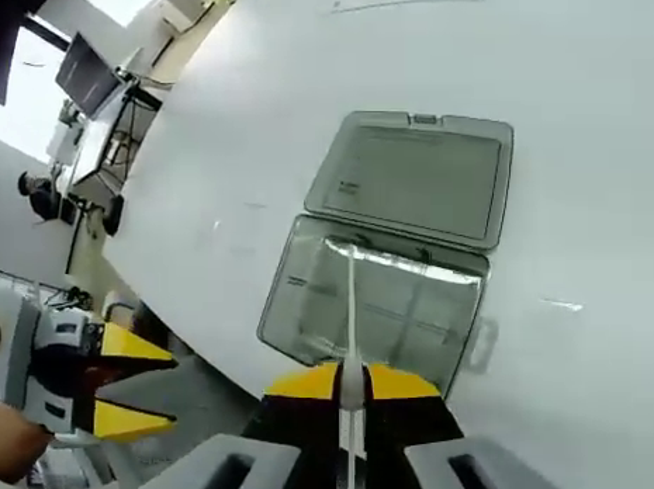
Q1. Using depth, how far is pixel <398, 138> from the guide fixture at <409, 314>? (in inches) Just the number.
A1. 6.2

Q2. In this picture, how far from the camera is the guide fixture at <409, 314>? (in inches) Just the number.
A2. 9.2

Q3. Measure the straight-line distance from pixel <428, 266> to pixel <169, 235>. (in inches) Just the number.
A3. 15.6

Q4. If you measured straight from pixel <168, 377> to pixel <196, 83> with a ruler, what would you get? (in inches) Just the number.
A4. 24.1

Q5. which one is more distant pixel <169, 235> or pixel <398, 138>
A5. pixel <169, 235>

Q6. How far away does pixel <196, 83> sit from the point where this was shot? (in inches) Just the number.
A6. 22.6

